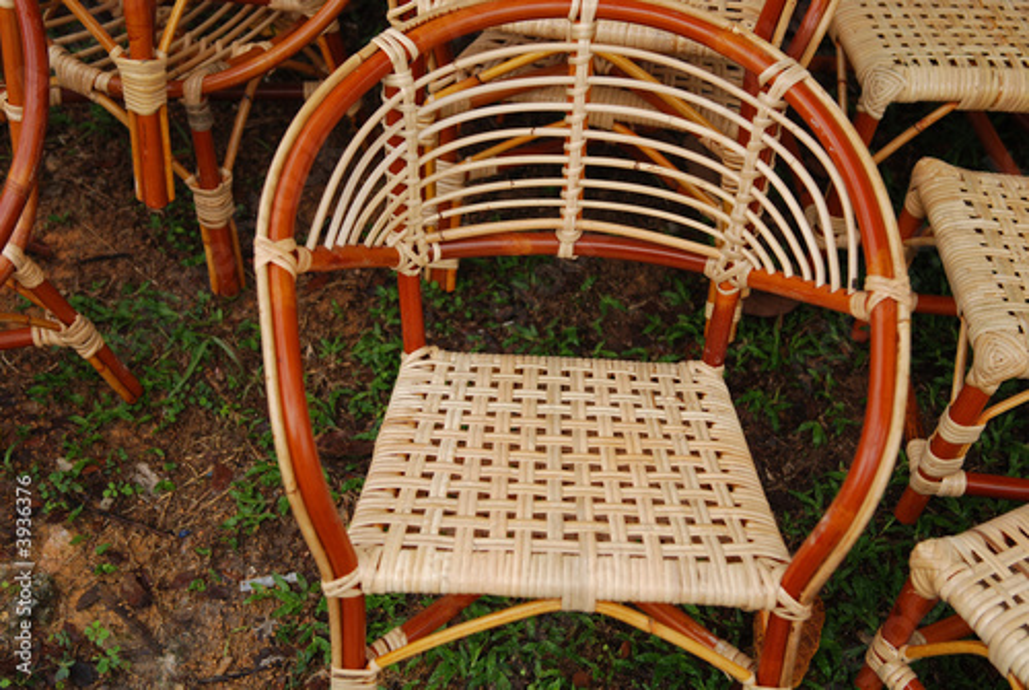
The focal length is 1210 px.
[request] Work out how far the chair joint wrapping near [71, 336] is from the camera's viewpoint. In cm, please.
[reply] Approximately 144 centimetres.
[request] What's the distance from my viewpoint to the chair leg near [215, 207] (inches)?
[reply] Approximately 62 inches.
